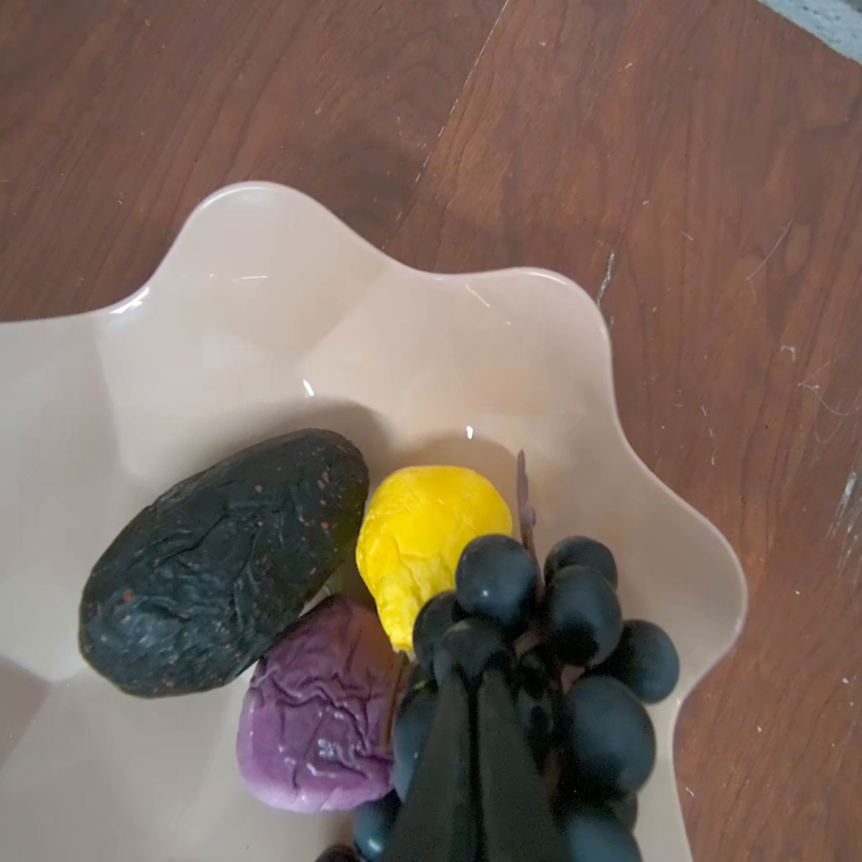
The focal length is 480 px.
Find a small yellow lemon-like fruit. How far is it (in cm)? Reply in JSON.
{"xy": [422, 537], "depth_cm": 15.1}
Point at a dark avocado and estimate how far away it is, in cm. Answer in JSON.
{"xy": [224, 562], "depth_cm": 13.9}
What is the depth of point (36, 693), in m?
0.15
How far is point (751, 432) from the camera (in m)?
0.23
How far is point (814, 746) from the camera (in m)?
0.22
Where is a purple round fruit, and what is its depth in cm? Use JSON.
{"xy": [310, 731], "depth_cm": 13.7}
